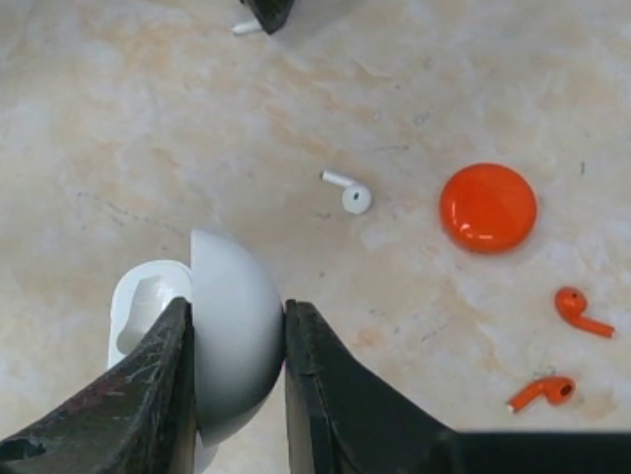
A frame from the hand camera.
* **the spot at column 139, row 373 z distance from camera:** 4 inches
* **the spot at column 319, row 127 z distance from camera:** 16 inches
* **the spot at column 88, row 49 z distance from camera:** 17 inches
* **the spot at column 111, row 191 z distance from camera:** 15 inches
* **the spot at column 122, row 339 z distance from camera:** 6 inches
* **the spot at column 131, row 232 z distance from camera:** 15 inches
